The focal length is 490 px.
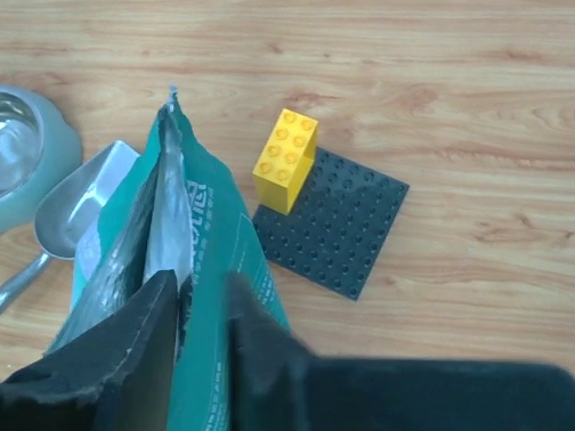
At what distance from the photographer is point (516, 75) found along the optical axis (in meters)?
0.54

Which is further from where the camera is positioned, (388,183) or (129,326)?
(388,183)

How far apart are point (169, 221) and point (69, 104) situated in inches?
18.66

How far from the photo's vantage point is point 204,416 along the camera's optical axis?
15.1 centimetres

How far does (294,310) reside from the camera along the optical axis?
492mm

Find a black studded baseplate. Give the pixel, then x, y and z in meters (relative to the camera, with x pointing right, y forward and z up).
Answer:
[334,222], at (0.045, 0.501, -0.008)

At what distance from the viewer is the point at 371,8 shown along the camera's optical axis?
560 mm

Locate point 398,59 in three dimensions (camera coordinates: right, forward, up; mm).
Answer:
(116, 546, 166)

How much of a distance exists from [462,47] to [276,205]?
0.26m

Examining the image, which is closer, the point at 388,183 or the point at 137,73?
the point at 388,183

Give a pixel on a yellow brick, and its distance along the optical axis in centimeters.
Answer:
[286,157], 41.4 centimeters

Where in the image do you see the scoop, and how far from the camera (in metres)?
[78, 211], 0.503 metres

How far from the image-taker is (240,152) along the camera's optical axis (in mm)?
528

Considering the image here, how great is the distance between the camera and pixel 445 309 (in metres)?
0.49

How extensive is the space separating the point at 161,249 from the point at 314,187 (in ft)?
1.22

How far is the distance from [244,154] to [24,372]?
46.7 centimetres

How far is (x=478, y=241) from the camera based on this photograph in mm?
504

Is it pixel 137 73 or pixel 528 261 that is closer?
pixel 528 261

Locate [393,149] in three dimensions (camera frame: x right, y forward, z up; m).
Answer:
(0.106, 0.525, 0.067)

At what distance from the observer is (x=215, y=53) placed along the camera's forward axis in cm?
55.3
